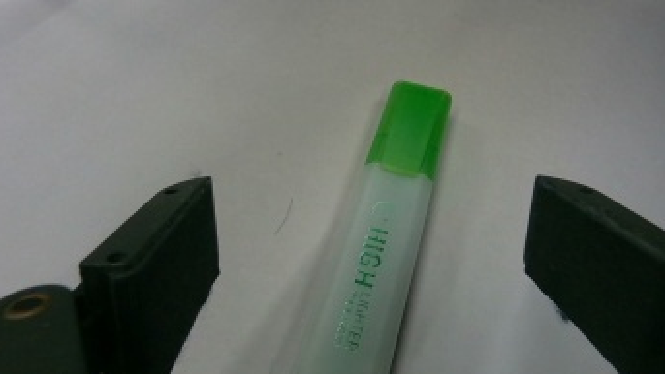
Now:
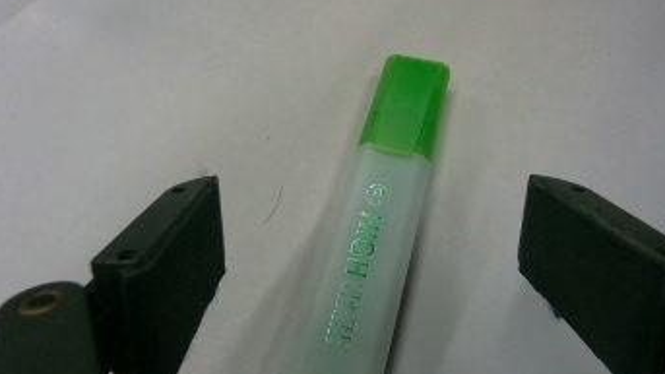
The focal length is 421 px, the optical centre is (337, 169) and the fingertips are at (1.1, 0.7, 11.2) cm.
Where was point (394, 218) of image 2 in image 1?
[399, 233]
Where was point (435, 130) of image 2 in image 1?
[437, 153]
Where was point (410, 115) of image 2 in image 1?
[414, 137]
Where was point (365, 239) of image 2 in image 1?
[372, 252]
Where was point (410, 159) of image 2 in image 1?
[414, 179]
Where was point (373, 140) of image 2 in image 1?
[379, 160]
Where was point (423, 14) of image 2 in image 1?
[427, 44]
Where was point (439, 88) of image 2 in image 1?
[441, 113]
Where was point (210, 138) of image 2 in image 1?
[222, 151]
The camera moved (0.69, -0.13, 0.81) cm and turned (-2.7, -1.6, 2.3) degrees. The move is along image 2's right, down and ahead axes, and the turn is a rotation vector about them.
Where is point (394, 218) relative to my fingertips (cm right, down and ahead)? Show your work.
In image 1: (399, 233)
Lens distortion: small
Without the rotation = (399, 233) rotated by (2.7, 1.6, -2.3) degrees = (413, 210)
Disparity in x = 413 - 394 = 19 px
Pixels from centre = 413 - 337 = 76 px
Depth = (focal length * move right - pixels from centre * move ahead) / disparity = (421 * 0.69 - 76 * 0.81) / 19 = (290.49 - 61.56) / 19 = 228.93 / 19 = 12.0 cm
Right of the camera = (x - centre x) * depth / focal length = (394 - 337) * 12.0 / 421 = 1.6 cm
Down from the camera = (y - centre y) * depth / focal length = (218 - 169) * 12.0 / 421 = 1.4 cm
Offset = (right, down, depth) - fingertips = (1.6, 1.4, 12.0) - (1.1, 0.7, 11.2) = (0.5, 0.7, 0.8) cm
Between the fingers? yes
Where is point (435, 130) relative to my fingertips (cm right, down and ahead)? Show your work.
In image 1: (437, 153)
Lens distortion: small
Without the rotation = (437, 153) rotated by (2.7, 1.6, -2.3) degrees = (449, 129)
Disparity in x = 449 - 435 = 14 px
Pixels from centre = 449 - 337 = 112 px
Depth = (focal length * move right - pixels from centre * move ahead) / disparity = (421 * 0.69 - 112 * 0.81) / 14 = (290.49 - 90.72) / 14 = 199.77 / 14 = 14.3 cm
Right of the camera = (x - centre x) * depth / focal length = (435 - 337) * 14.3 / 421 = 3.3 cm
Down from the camera = (y - centre y) * depth / focal length = (130 - 169) * 14.3 / 421 = -1.3 cm
Offset = (right, down, depth) - fingertips = (3.3, -1.3, 14.3) - (1.1, 0.7, 11.2) = (2.2, -2.0, 3.1) cm
Between the fingers? no
